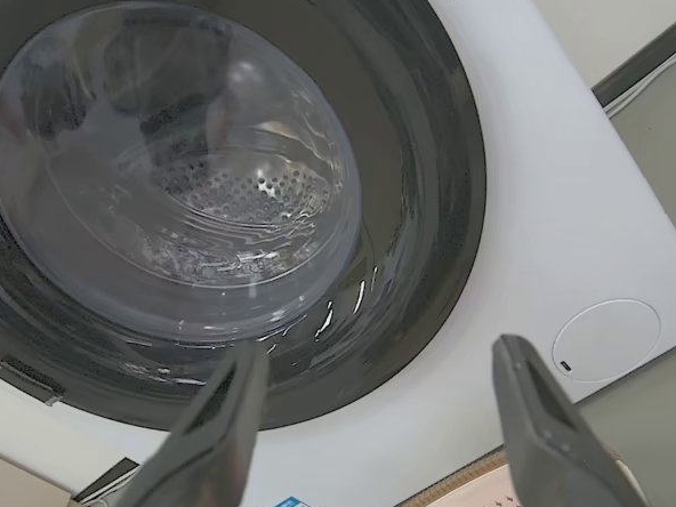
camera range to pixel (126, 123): 46.5 centimetres.
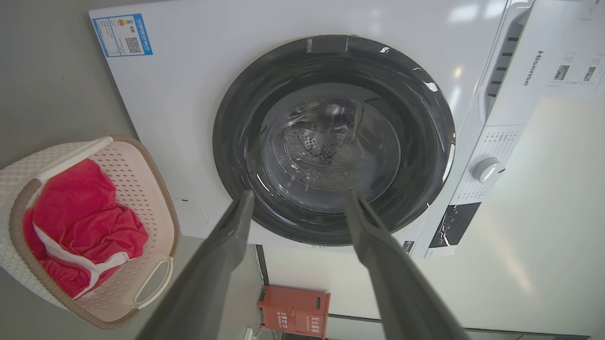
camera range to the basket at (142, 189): 46.6 centimetres.
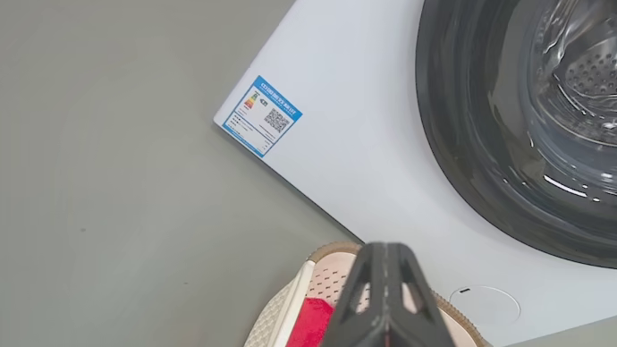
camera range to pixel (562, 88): 42.9 centimetres.
